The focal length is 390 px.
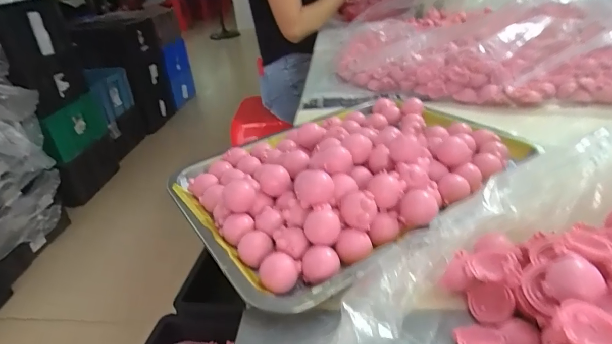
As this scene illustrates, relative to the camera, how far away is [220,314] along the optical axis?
3.134ft

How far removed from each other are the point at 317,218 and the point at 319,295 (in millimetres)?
62

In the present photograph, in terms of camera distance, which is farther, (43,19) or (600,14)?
(43,19)

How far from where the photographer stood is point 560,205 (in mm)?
293

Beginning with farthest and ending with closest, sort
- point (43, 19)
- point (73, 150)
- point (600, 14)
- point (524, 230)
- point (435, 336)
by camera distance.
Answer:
1. point (73, 150)
2. point (43, 19)
3. point (600, 14)
4. point (524, 230)
5. point (435, 336)

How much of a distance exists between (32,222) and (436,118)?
153.1 centimetres

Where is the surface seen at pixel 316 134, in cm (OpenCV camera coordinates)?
(1.2, -4.2, 44.1)

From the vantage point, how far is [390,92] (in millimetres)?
666

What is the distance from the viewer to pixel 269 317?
28.2 cm

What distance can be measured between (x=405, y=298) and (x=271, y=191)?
0.160 meters

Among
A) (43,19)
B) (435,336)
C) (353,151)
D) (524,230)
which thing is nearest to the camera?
(435,336)

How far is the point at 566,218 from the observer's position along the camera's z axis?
0.290 meters

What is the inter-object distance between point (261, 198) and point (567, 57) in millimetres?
522

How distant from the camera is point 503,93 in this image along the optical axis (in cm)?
56.0

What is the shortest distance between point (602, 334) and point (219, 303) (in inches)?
34.43

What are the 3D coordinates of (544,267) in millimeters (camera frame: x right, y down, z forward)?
(142, 57, 230)

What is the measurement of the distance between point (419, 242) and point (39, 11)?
5.787 ft

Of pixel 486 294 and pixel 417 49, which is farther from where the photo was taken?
pixel 417 49

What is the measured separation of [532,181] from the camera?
11.93 inches

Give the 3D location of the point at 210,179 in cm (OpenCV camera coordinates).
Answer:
(-10.2, 0.8, 41.3)

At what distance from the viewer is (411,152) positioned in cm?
35.2

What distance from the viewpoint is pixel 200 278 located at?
957mm

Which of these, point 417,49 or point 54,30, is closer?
point 417,49
